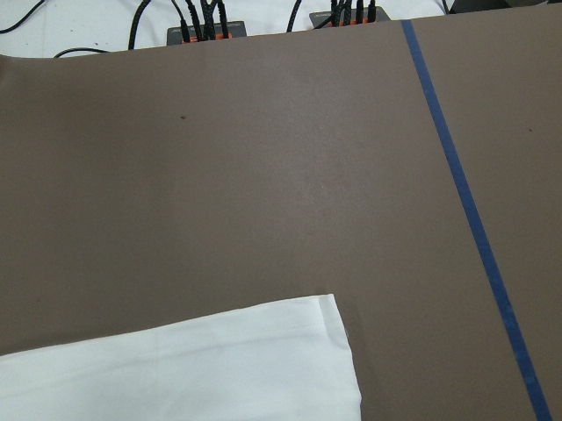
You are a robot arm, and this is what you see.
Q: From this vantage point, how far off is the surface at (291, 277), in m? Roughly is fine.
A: 0.29 meters
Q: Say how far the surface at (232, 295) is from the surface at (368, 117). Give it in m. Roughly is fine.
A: 0.19 meters
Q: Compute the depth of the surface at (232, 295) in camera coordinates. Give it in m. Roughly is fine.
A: 0.29 meters
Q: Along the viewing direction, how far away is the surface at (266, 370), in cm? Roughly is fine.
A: 27 centimeters
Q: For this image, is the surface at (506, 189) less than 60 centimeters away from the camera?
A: Yes
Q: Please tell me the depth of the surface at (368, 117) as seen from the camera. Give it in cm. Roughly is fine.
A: 35 centimeters
